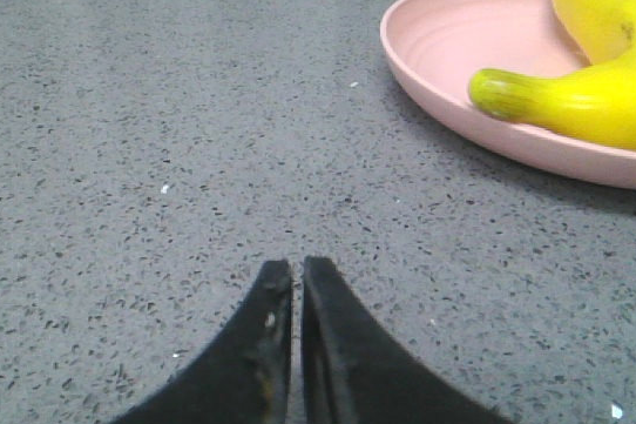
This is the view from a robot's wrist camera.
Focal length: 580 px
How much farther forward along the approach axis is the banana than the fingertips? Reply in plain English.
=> 9.5 cm from the fingertips.
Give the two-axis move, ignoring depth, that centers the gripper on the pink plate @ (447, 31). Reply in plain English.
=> Slide 8.8 cm right and 2.8 cm up.
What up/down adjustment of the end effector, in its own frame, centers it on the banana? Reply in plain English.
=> Just 2.2 cm up.
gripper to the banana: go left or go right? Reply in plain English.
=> Looks like right.
